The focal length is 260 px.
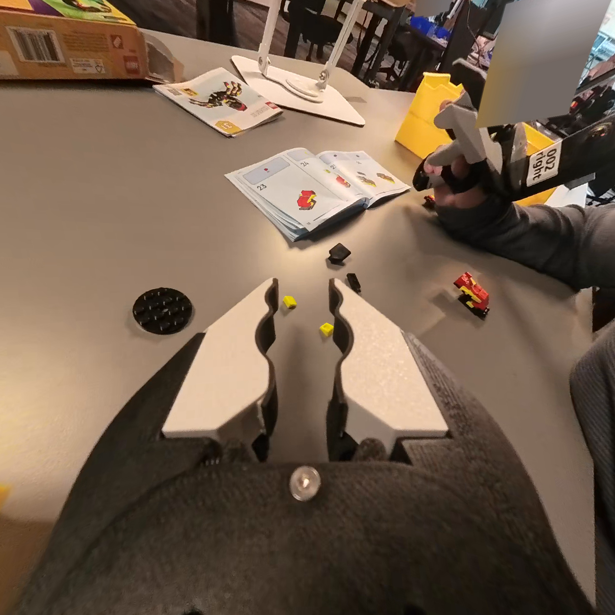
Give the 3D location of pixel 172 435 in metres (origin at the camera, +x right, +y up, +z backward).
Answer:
(-0.033, -0.031, -0.062)

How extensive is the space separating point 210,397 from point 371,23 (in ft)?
11.419

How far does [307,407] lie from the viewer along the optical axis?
0.524 ft

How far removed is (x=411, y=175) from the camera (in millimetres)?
440

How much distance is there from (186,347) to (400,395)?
70 mm

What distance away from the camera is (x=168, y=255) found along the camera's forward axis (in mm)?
185

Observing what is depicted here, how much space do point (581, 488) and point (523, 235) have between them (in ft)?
0.963

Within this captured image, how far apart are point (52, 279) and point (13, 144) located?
133 mm

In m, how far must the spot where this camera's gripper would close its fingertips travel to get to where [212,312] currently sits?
0.070

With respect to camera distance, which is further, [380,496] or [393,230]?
[393,230]

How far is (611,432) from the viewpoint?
21.3 centimetres

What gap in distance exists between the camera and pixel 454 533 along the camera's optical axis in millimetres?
44

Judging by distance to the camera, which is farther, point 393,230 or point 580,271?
point 580,271

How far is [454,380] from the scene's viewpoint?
0.251 feet

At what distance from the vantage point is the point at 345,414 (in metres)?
0.073

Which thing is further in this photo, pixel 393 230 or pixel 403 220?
pixel 403 220

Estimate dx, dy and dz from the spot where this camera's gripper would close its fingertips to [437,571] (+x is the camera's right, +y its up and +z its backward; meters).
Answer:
(0.020, -0.056, 0.112)

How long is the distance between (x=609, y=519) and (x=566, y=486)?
0.037m

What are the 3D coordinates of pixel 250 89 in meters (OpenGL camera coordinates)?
(-0.082, 0.309, -0.366)

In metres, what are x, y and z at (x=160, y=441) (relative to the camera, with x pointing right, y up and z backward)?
(-0.034, -0.032, -0.061)

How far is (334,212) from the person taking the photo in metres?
0.256

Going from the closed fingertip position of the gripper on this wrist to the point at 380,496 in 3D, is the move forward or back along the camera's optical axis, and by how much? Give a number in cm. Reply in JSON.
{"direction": "back", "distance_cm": 10.4}

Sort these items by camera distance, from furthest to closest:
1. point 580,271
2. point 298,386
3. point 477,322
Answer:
point 580,271
point 477,322
point 298,386

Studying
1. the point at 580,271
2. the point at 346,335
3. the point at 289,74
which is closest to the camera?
the point at 346,335

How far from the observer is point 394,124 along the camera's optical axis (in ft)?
1.886

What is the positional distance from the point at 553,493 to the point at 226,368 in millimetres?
257

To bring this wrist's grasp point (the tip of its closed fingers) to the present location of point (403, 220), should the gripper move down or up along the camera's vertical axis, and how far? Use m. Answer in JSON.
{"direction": "up", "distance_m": 0.099}
